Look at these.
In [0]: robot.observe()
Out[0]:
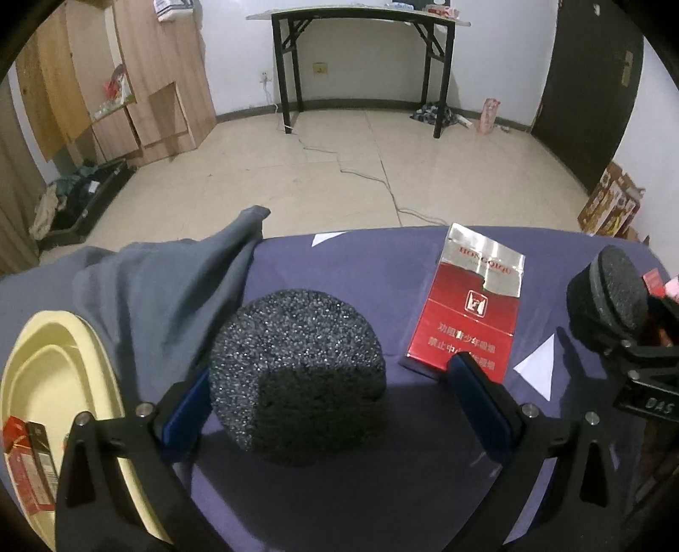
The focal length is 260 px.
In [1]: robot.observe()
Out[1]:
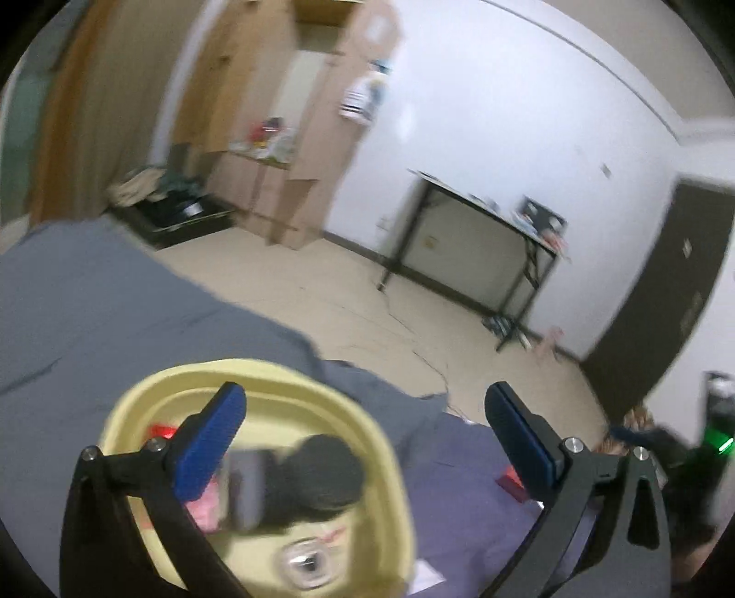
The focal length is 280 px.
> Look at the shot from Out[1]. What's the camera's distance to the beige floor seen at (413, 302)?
2.0m
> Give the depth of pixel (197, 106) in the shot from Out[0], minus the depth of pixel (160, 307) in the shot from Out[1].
1.0m
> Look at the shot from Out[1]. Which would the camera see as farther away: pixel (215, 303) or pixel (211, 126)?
pixel (211, 126)
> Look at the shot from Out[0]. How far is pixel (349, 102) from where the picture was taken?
1.7m
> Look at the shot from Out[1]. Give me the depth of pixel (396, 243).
2.2m
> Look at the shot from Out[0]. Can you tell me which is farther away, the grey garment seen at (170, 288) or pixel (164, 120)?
pixel (164, 120)
